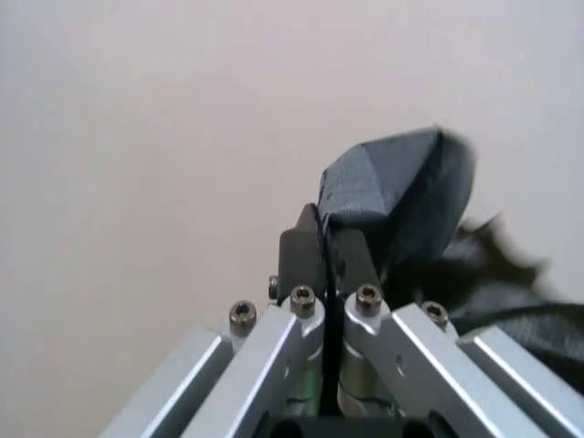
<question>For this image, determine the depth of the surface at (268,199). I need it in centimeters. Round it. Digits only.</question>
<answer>41</answer>
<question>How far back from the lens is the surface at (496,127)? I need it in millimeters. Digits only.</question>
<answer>485</answer>
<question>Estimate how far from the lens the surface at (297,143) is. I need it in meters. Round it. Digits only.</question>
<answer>0.42</answer>
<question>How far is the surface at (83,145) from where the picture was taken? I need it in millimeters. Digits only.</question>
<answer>365</answer>
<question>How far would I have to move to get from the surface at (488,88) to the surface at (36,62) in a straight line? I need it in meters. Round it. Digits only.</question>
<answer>0.64</answer>
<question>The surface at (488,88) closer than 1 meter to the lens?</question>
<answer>Yes.</answer>
